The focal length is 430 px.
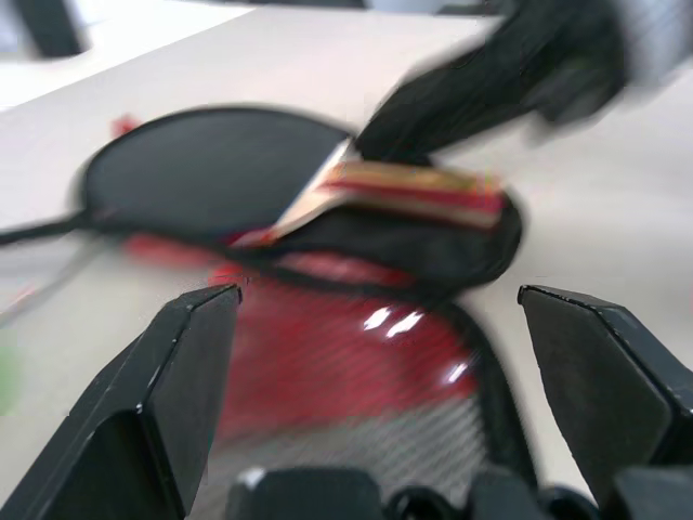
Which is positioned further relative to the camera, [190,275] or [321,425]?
[190,275]

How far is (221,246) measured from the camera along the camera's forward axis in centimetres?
20.9

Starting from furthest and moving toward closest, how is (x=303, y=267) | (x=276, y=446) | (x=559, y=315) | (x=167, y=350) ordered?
(x=303, y=267), (x=276, y=446), (x=559, y=315), (x=167, y=350)

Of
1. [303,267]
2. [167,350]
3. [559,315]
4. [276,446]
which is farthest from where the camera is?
[303,267]

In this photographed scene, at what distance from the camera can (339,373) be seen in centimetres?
16.2

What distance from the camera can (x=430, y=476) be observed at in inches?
5.28

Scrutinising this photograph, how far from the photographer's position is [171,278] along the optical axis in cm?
21.2

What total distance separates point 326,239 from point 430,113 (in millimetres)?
79

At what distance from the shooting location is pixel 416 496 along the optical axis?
0.06m

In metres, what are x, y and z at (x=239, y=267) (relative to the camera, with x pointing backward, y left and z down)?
(-0.199, 0.050, 0.002)

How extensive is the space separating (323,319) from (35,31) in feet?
2.00

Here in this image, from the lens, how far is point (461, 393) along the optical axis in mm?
154

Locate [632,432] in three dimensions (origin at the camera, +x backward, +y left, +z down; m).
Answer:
(-0.065, -0.043, 0.026)

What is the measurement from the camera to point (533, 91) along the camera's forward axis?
0.15 m

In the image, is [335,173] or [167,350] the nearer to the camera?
[167,350]

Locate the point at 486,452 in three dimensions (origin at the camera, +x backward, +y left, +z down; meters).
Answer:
(-0.138, -0.045, 0.061)

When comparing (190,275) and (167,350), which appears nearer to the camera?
(167,350)

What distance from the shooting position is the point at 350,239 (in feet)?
0.69

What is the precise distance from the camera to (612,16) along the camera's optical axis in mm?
135

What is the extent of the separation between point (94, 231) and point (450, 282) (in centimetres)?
18.4

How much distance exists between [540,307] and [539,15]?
0.10 metres

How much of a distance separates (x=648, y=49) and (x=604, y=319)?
12.0 cm

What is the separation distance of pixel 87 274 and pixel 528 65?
0.22m
